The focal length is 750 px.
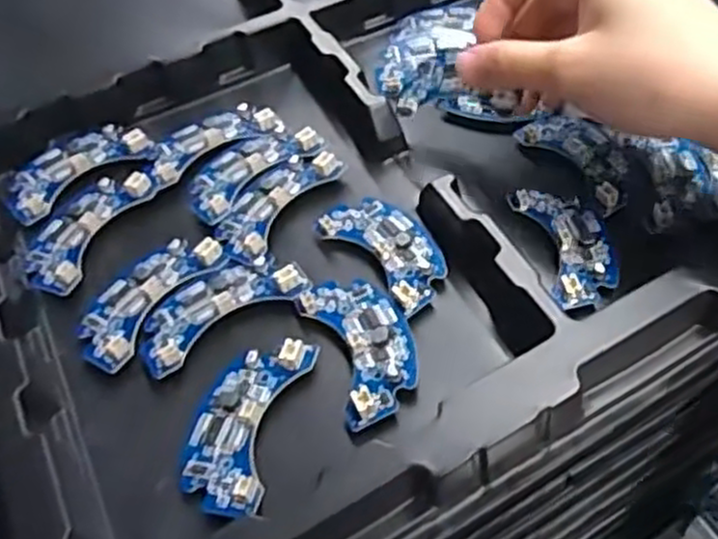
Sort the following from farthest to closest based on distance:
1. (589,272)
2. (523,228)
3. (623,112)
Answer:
(523,228) → (589,272) → (623,112)

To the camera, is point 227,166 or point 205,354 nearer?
point 205,354

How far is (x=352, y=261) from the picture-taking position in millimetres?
321

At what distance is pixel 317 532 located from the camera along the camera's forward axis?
22.9cm

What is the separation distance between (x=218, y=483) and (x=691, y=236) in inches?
7.85

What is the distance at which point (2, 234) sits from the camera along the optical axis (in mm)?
343

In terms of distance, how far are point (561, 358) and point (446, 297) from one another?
0.064 metres

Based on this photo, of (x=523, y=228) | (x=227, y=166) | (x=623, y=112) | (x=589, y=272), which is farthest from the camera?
(x=227, y=166)

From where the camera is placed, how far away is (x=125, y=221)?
345 mm

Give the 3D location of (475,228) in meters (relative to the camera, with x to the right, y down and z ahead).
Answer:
(0.046, -0.016, 0.286)

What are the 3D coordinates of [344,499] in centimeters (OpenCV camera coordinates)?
(-0.3, 6.8, 23.0)

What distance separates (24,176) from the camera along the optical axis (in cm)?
36.4

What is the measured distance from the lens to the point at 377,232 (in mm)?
313

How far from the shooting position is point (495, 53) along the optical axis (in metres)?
0.288

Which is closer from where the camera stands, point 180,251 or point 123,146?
point 180,251

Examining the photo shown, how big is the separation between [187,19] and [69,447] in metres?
0.269

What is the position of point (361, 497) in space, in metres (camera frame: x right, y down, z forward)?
(0.002, 0.068, 0.230)

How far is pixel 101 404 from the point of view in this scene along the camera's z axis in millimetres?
293

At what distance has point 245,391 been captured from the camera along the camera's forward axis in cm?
28.0

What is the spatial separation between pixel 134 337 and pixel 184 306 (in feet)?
0.069

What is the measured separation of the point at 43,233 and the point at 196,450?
0.133m

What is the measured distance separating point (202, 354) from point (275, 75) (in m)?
0.165

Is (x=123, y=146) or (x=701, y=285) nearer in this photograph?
(x=701, y=285)
